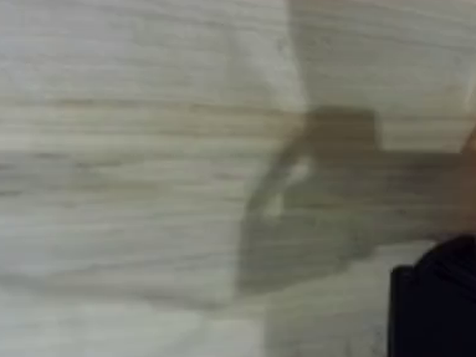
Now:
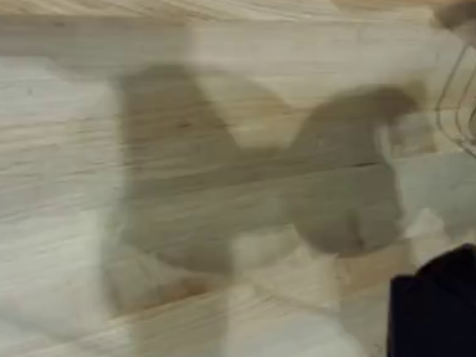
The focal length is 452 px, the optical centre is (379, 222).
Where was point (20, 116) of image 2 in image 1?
[252, 89]
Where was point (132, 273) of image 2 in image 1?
out of view
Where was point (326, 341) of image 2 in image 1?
out of view
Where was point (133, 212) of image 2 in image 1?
[368, 279]
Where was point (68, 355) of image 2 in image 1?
out of view
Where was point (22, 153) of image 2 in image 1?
[236, 159]
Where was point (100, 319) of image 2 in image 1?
out of view
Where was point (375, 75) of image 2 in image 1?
out of view
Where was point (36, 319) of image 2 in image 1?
out of view
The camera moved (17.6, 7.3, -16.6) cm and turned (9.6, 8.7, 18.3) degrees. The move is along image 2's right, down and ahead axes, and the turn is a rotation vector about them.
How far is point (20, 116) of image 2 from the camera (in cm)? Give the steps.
Same point in image 1: (252, 89)
Lens distortion: small
Corrected for the turn = (252, 89) rotated by (-9.6, -8.7, -18.3) degrees = (154, 220)
Shift in x = 154 - 20 = 134 px
Pixels from centre = 154 - 379 = -225 px
Depth = (focal length · move right - pixels from centre · move ahead) / shift = (452 · 17.6 - (-225) · (-16.6)) / 134 = (7955.2 - 3735) / 134 = 4220.2 / 134 = 31.5 cm
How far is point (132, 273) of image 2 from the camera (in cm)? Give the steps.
Same point in image 1: out of view, so can't triangulate
Estimated depth ≈ 37.1 cm
